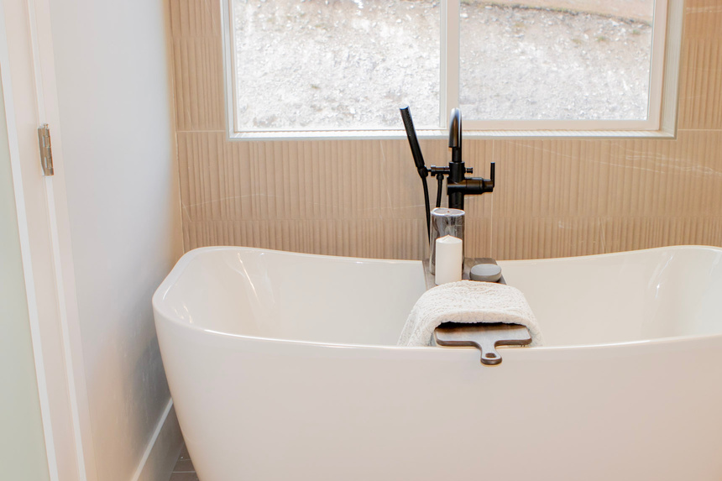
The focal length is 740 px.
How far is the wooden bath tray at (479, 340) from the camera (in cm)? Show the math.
Edge pixels: (434, 340), (531, 341)
Real size ≈ 22.8 cm
Size in pixels = sqrt((531 - 434)^2 + (341 - 340)^2) = 97 px
Distance from the camera = focal length * real size / size in pixels = 740 * 22.8 / 97 = 173.9 cm
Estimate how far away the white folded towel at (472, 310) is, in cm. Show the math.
Edge pixels: (399, 337), (542, 336)
Real size ≈ 36.1 cm
Size in pixels = sqrt((542 - 399)^2 + (337 - 336)^2) = 143 px
Distance from the camera = focal length * real size / size in pixels = 740 * 36.1 / 143 = 186.8 cm
